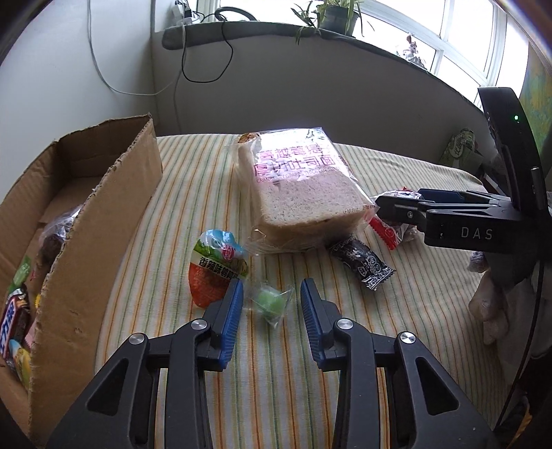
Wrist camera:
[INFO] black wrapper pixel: <362, 261>
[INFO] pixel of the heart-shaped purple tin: Not in this picture.
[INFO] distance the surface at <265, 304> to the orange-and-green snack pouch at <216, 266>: 3.5 centimetres.
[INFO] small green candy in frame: YES.
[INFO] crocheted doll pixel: Not in the image.
